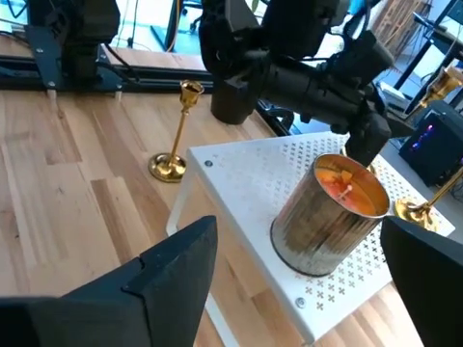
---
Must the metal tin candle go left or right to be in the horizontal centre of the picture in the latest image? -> left
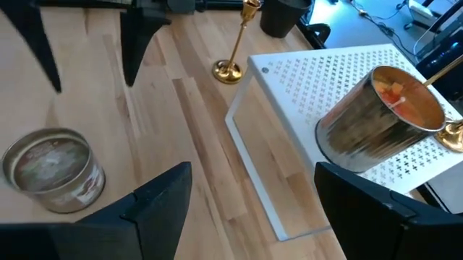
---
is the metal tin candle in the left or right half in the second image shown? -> right
